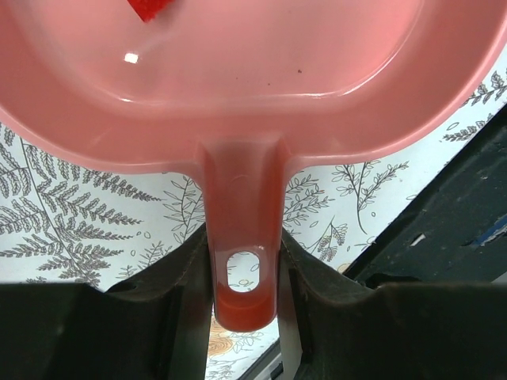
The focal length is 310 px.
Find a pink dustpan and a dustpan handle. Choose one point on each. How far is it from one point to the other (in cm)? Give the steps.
Pink dustpan: pixel (233, 94), depth ≈ 11.1 cm
Dustpan handle: pixel (243, 186), depth ≈ 10.2 cm
Gap across the image ≈ 3.3 cm
Depth gap = 11.1 − 10.2 = 0.9 cm
Total distance = √(gap across the image² + depth gap²) = √(3.3² + 0.9²) = 3.4 cm
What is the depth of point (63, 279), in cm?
17.5
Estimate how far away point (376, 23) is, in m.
0.10
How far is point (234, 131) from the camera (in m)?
0.10
